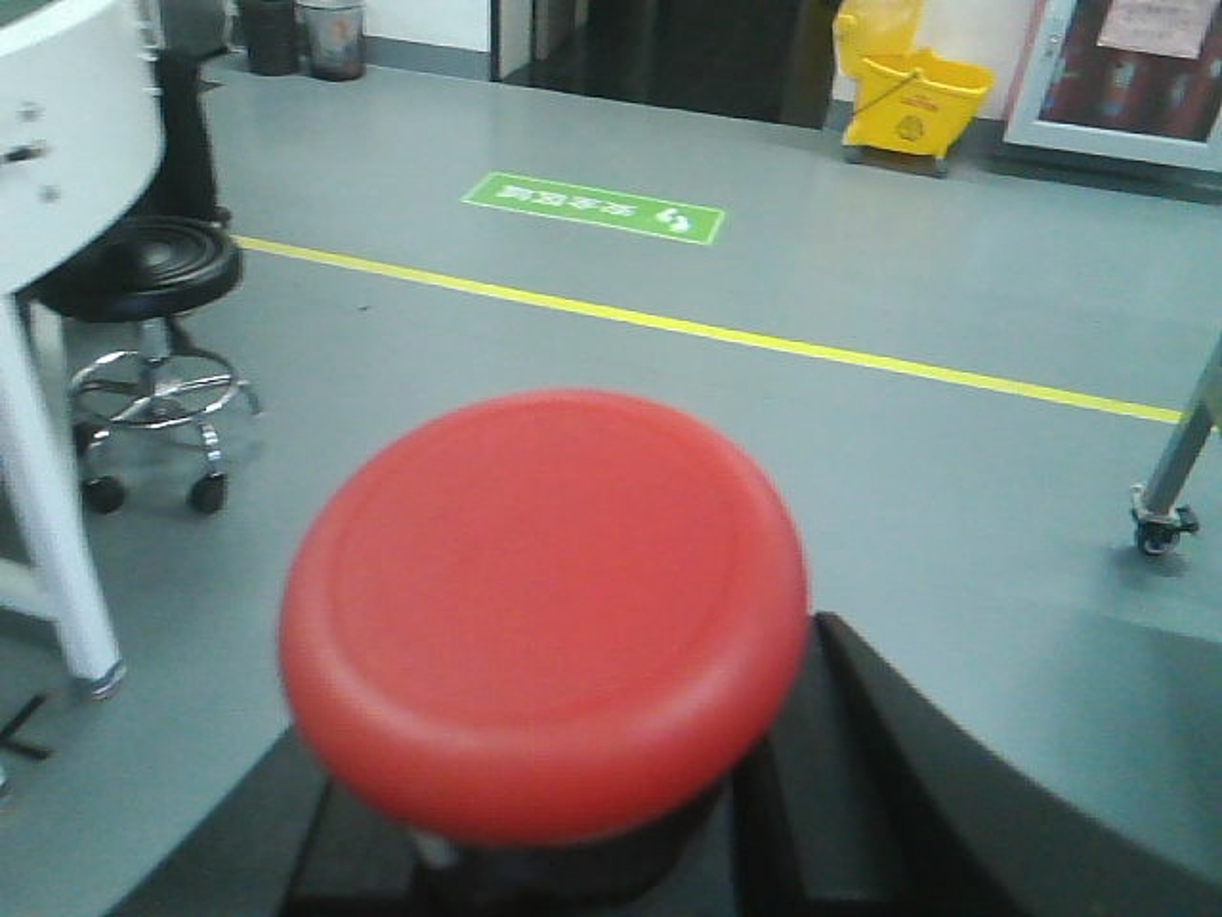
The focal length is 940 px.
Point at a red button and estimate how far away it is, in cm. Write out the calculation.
Position in the image: (545, 608)
Opposite edges: (283, 618), (806, 618)
Apparent size = 806 - 283 = 523 px
Physical size ≈ 4.1 cm
Depth = focal length · physical size / apparent size = 940 · 4.1 / 523 = 7.4 cm
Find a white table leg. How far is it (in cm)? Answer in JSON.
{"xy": [48, 518], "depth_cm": 119.8}
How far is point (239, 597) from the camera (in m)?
1.533
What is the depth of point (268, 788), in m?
0.082
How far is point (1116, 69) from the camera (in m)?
3.174
